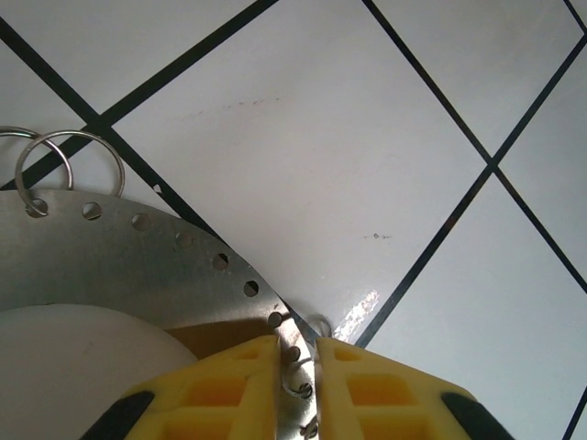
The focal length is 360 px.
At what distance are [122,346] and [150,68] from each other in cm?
7.6

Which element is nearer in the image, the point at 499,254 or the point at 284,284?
the point at 284,284

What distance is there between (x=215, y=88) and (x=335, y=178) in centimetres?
4.6

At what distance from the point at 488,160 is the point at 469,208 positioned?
23 millimetres

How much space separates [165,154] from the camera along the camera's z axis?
0.101 m

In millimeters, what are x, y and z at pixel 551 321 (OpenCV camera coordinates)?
(108, 41, 149)

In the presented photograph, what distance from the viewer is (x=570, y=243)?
15.8 centimetres

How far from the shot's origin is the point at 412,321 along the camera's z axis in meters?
0.125

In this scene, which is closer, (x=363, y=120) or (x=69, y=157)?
(x=69, y=157)

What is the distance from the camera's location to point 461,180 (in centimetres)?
13.9

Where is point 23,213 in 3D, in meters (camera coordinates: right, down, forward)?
(-0.063, -0.002, 0.084)

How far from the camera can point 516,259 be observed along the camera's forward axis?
0.145 m

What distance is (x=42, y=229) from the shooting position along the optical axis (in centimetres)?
8.5

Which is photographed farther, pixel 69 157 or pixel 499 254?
pixel 499 254

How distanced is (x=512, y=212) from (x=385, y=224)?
0.062 m

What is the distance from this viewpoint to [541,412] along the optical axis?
0.143m

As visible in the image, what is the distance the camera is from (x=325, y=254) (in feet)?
0.378
